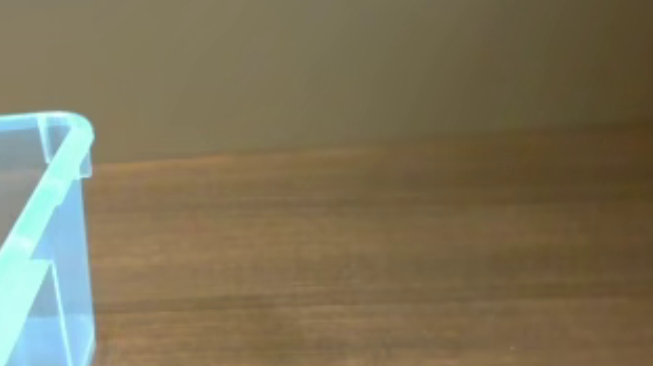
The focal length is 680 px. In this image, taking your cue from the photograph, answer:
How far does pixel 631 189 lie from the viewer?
0.54 m

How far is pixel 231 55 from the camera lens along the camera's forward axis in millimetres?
570

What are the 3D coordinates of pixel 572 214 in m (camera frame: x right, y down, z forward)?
(0.169, 0.022, 0.509)

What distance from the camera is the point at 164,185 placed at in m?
0.55

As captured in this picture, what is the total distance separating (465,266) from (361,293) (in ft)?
0.24

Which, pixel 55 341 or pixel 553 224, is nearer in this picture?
pixel 55 341

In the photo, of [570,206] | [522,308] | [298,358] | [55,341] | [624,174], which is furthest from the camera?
[624,174]

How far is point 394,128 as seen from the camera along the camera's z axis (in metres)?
0.63

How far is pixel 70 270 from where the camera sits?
1.071ft

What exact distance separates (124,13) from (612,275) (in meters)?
0.40

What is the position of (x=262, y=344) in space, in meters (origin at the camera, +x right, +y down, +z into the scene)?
(-0.036, 0.089, 0.376)

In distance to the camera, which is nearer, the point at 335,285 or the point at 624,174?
the point at 335,285

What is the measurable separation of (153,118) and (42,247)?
1.135 ft

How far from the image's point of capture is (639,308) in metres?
0.41

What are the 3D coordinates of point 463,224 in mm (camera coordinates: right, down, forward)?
(93, 29, 495)

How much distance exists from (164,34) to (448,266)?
11.58 inches

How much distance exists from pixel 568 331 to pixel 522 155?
0.23 m

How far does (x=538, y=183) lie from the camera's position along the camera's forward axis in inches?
21.73

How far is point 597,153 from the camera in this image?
59.9 cm

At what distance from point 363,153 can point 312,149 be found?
0.04m

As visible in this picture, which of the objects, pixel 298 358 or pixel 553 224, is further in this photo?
pixel 553 224

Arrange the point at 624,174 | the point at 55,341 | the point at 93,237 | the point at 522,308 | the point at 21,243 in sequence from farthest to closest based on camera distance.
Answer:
the point at 624,174 > the point at 93,237 > the point at 522,308 > the point at 55,341 > the point at 21,243

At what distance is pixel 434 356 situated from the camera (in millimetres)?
371
